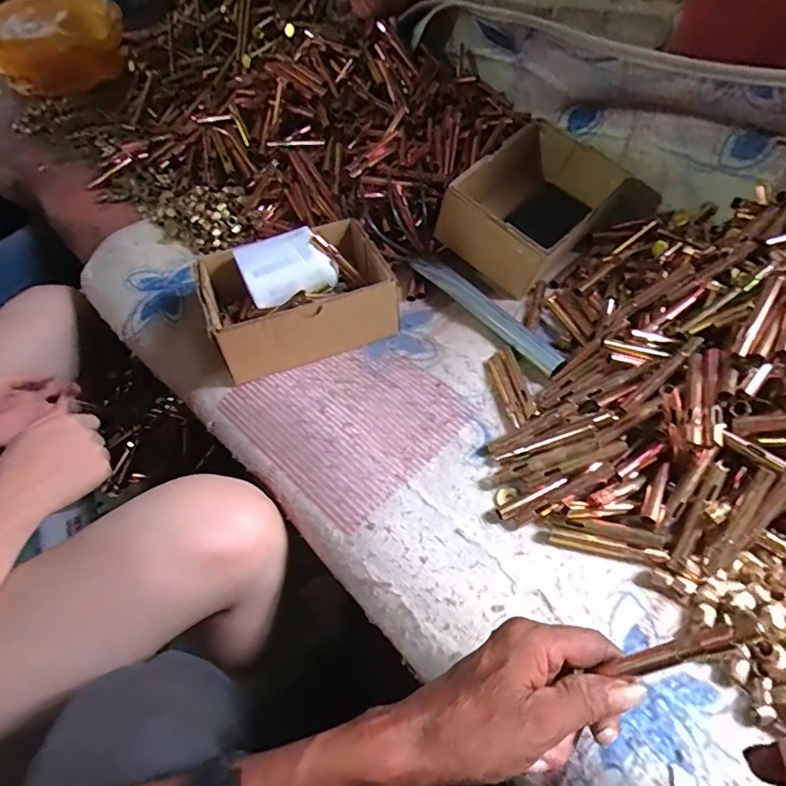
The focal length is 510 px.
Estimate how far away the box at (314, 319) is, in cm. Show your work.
Edge pixels: (206, 328), (394, 275)
Real span ≈ 20.5 cm
Apparent span = √((394 − 206)² + (328 − 275)²) = 195 px
Distance = focal length × real span ÷ apparent span = 510 × 20.5 ÷ 195 = 53.6 cm
